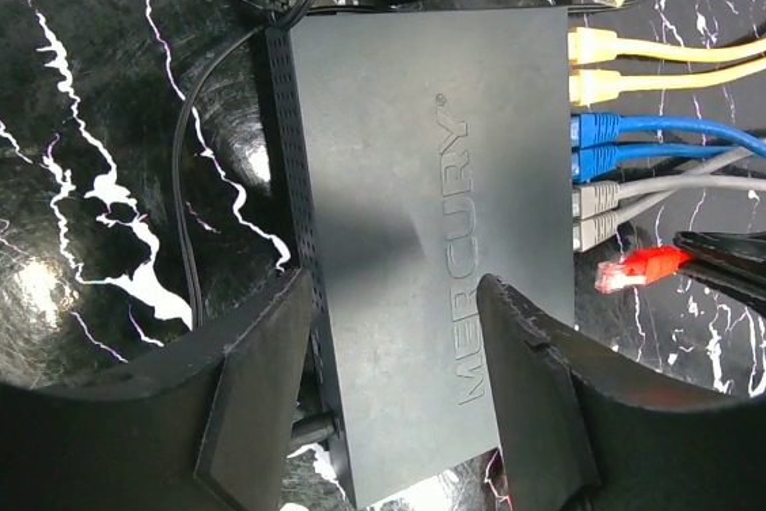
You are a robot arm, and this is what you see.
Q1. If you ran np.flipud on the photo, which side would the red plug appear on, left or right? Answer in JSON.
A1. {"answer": "right"}

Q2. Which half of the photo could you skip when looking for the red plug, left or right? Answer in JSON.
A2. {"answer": "left"}

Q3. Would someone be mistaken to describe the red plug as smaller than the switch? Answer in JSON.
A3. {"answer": "no"}

